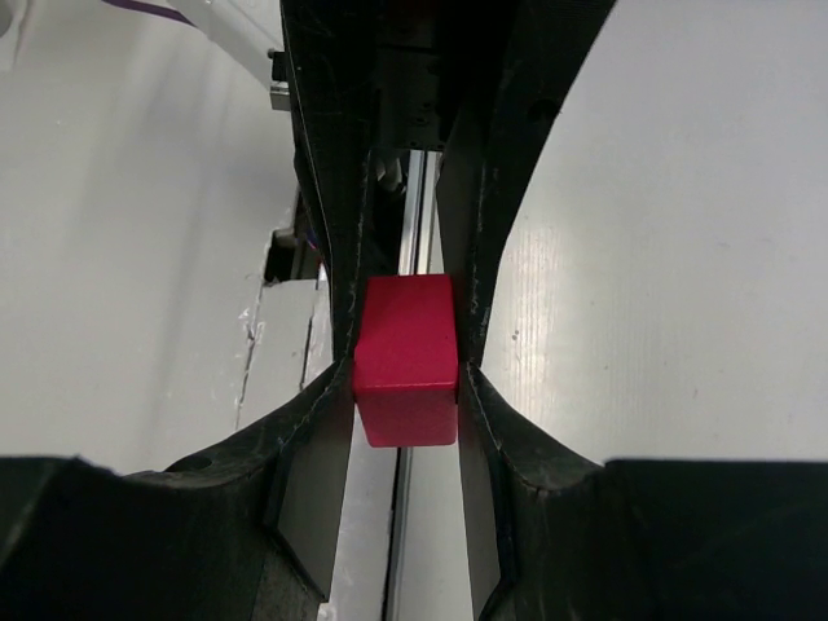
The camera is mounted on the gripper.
(1) In this picture, how far from the camera is the red block?
(A) 14.6cm
(B) 29.4cm
(C) 7.3cm
(D) 59.3cm
Solution: A
